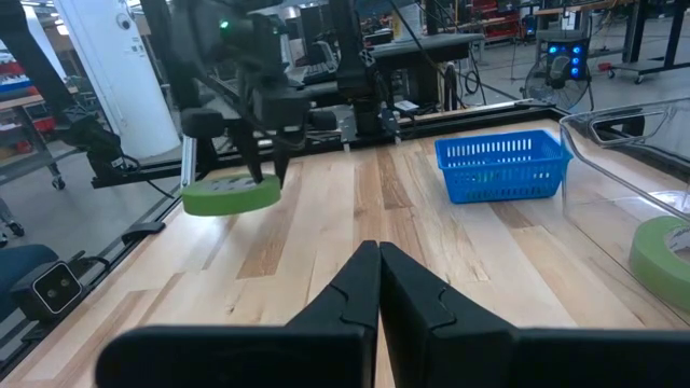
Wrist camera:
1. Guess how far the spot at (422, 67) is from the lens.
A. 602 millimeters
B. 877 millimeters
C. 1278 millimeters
C. 1278 millimeters
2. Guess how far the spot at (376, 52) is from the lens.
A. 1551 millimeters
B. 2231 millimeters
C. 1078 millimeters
C. 1078 millimeters
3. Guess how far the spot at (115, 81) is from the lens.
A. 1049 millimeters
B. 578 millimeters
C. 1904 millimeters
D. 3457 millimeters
D. 3457 millimeters
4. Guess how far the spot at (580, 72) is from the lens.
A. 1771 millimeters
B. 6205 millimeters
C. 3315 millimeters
C. 3315 millimeters
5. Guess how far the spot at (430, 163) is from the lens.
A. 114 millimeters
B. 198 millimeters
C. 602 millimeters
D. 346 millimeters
C. 602 millimeters
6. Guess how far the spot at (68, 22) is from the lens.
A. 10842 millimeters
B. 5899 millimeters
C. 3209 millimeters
C. 3209 millimeters
